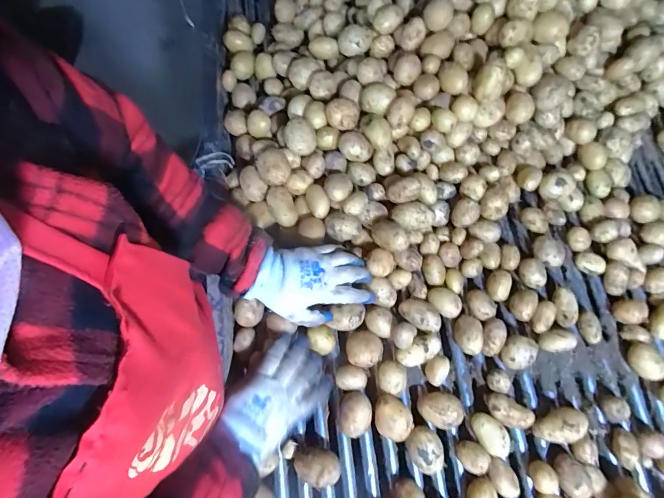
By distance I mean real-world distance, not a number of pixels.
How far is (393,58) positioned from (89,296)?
23.53 inches

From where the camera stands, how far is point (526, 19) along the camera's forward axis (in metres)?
0.554

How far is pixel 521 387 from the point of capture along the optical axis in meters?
0.544

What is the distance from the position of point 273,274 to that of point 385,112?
306 mm

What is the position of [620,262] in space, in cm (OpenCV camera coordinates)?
(44.3, 2.0, 57.1)

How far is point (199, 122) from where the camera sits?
639 mm

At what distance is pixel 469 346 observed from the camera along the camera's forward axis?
0.532m

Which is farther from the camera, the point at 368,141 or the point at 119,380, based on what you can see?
the point at 368,141

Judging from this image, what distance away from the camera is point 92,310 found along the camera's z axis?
230 mm

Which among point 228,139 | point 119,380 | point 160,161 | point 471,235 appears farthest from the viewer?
point 228,139

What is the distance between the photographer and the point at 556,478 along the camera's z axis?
19.00 inches

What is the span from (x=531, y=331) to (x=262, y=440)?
1.369 feet

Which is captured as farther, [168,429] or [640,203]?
[640,203]

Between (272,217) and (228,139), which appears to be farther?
(228,139)

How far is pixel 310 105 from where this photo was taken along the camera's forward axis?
0.593m

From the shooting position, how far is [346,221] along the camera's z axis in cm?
55.1

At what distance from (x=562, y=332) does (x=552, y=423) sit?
0.410 ft

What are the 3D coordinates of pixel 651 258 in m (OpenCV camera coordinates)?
(0.498, 0.014, 0.579)

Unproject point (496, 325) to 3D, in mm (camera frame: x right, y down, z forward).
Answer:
(237, 111, 537)

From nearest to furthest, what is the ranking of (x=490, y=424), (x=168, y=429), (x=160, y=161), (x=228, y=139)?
(x=168, y=429) → (x=160, y=161) → (x=490, y=424) → (x=228, y=139)

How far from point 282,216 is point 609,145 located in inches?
21.44

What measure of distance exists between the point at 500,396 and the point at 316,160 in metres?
0.432

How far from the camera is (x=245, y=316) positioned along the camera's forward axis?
53.9 centimetres
